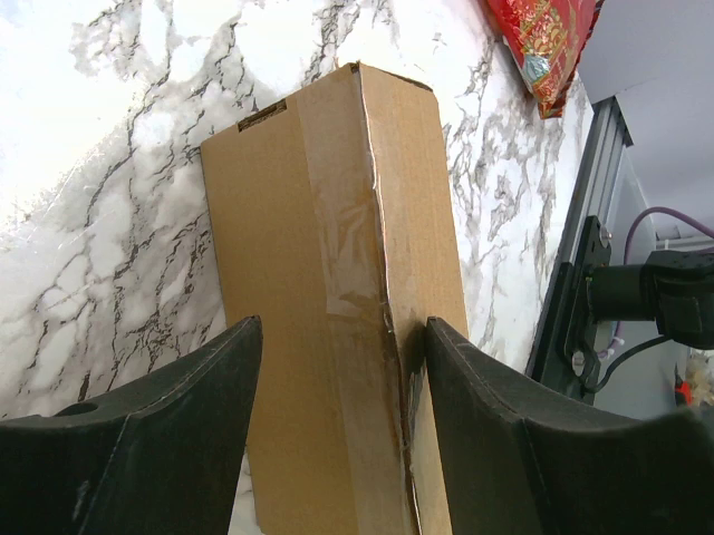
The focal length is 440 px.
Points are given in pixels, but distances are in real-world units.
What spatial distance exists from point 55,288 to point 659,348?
0.85 meters

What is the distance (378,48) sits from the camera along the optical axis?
0.940ft

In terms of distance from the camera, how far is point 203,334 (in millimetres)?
193

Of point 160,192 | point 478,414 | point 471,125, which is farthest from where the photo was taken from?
point 471,125

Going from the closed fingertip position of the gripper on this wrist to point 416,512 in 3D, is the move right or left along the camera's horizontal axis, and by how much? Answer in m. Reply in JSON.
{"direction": "right", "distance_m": 0.024}

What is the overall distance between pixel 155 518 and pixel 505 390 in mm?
67

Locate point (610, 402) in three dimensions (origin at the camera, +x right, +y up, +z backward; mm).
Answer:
(316, -164, -545)

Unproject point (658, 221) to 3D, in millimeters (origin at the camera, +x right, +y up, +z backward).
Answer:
(509, 88, -736)

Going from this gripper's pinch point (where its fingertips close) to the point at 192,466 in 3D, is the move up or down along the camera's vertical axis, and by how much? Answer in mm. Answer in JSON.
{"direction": "down", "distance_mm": 21}

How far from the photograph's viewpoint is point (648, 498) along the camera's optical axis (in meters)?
0.04

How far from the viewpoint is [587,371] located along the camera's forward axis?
475 millimetres

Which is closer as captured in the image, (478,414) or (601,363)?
(478,414)

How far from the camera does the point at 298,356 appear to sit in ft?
0.53

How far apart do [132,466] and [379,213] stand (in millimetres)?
91

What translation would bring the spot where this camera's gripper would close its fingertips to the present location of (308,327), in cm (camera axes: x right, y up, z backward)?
(-1.2, -0.1, -0.7)

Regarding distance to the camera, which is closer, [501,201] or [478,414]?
[478,414]

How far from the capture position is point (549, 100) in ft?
1.37

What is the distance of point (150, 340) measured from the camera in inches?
6.96

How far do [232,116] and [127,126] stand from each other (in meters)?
0.05

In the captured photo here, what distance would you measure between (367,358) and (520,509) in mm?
79

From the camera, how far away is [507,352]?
0.38m

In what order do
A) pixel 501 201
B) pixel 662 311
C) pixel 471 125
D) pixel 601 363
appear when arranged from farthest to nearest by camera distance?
pixel 601 363
pixel 662 311
pixel 501 201
pixel 471 125

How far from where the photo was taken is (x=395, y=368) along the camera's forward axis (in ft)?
0.44

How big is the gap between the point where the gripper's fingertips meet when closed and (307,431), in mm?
46

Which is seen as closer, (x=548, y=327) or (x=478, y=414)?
(x=478, y=414)

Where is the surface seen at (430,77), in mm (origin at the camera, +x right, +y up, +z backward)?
(52, 146, -325)

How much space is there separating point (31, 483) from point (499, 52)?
45.6 cm
